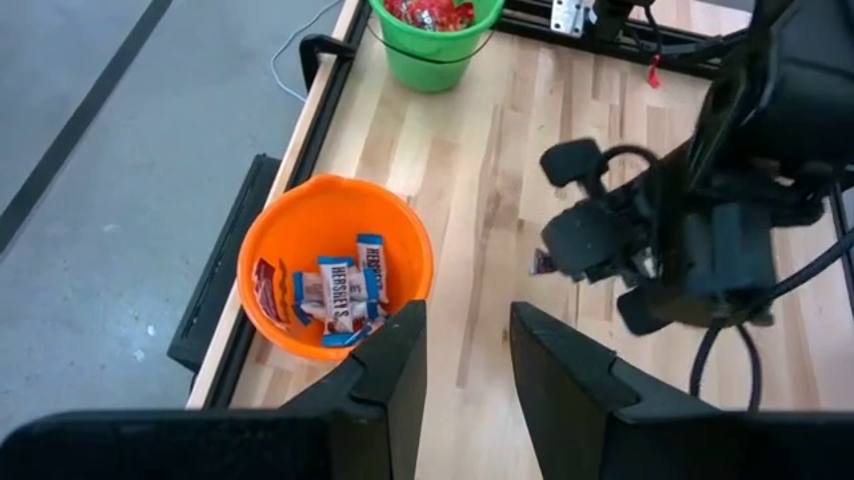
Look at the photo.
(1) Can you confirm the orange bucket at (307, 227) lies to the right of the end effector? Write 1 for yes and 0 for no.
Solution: 0
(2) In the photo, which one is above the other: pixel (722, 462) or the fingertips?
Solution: the fingertips
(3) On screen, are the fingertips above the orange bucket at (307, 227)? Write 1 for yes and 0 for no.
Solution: 0
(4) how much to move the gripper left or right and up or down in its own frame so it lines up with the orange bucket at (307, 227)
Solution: 0.138 m left; 0.079 m down
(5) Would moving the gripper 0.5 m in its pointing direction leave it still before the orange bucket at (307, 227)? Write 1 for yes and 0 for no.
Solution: 0
